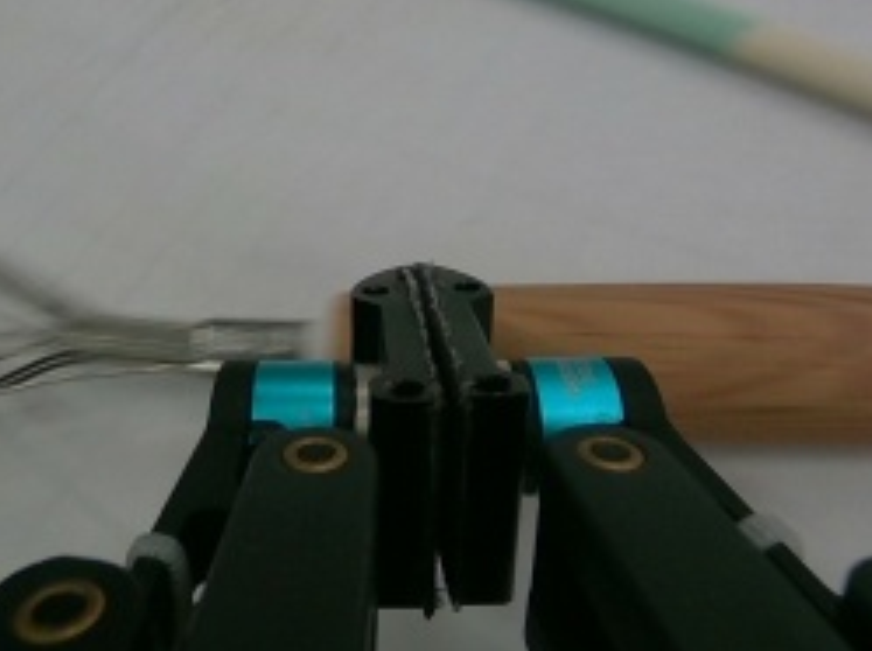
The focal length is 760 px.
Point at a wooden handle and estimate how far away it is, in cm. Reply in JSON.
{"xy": [782, 358], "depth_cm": 10.5}
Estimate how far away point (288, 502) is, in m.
0.061
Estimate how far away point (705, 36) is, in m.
0.155
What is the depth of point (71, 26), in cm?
22.7
